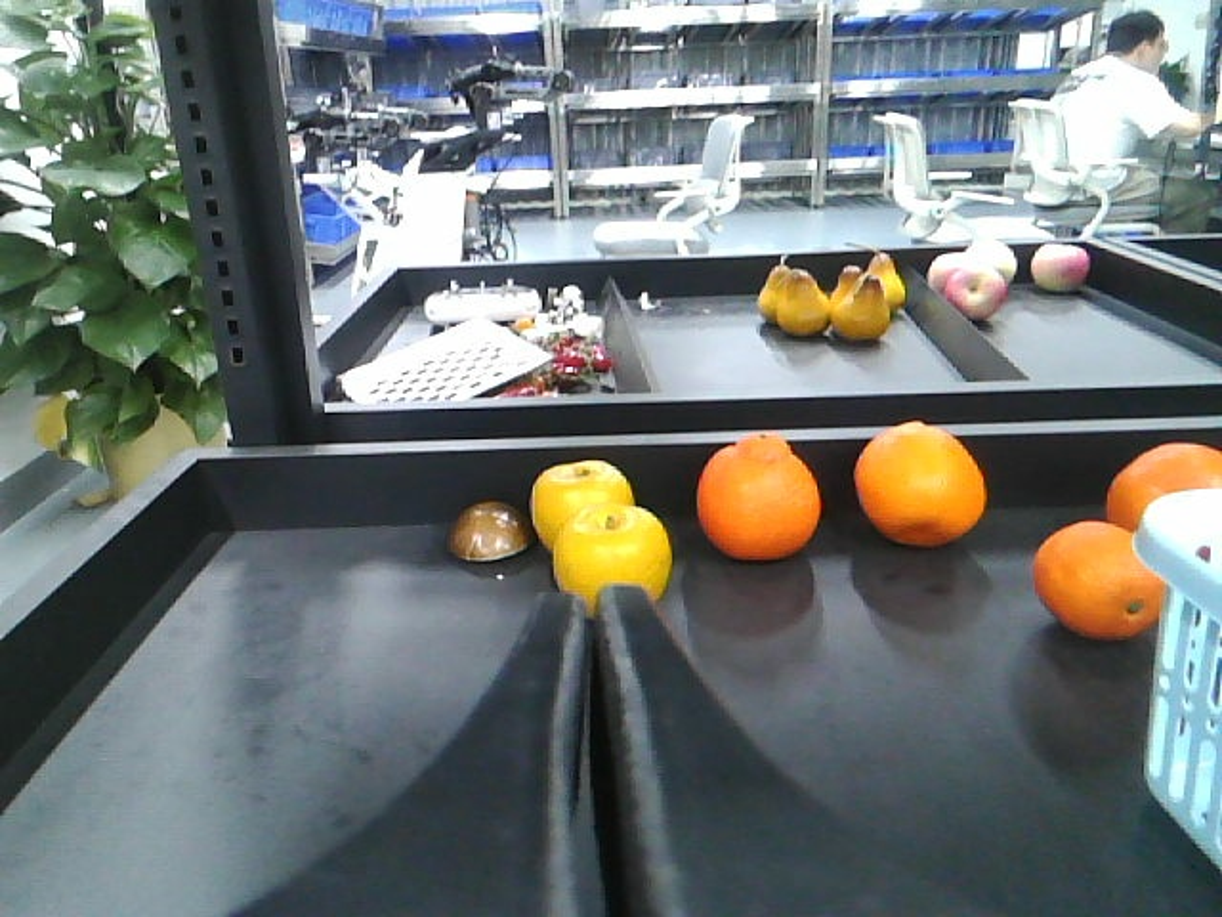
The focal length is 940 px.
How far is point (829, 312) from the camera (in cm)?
135.7
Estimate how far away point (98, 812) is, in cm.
52.1
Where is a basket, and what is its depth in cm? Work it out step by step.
Pixel: (1177, 539)
Edges: (1178, 493), (1178, 820)
Span in pixels = 820 - 493 = 327 px
Physical span ≈ 16.1 cm
Depth = focal length · physical span / span in pixels = 940 · 16.1 / 327 = 46.3 cm
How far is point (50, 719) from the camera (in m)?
0.59
